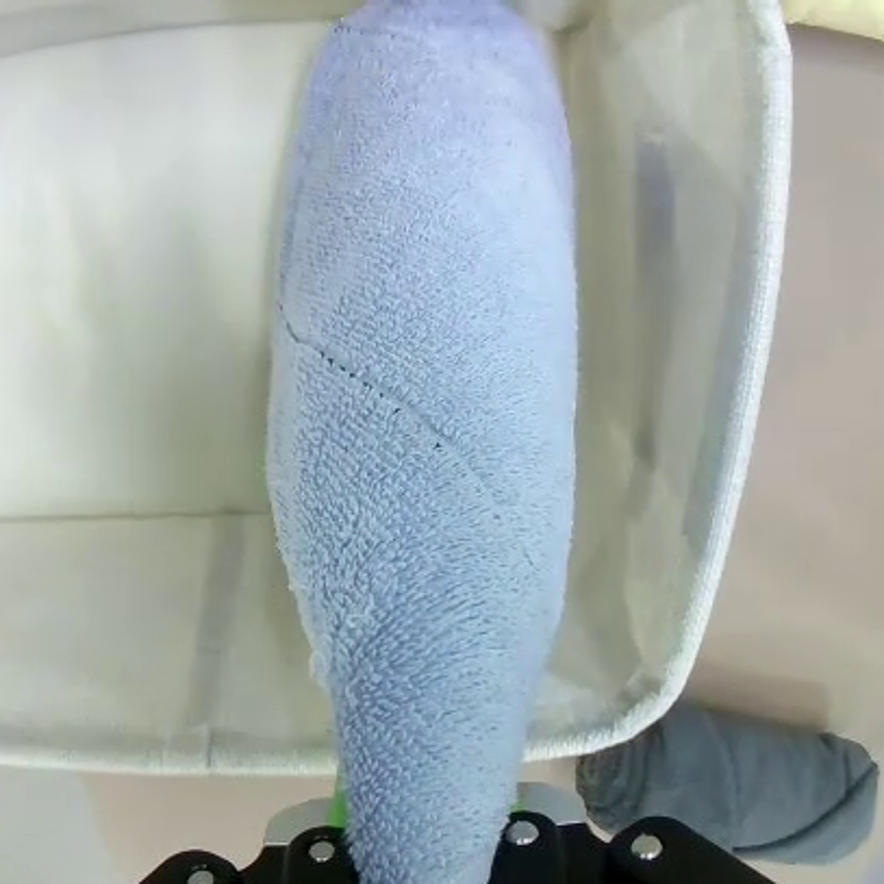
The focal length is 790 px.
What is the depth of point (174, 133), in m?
0.255
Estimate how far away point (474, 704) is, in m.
0.112
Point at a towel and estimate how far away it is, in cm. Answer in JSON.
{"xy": [422, 359], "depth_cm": 12.1}
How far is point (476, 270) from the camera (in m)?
0.125
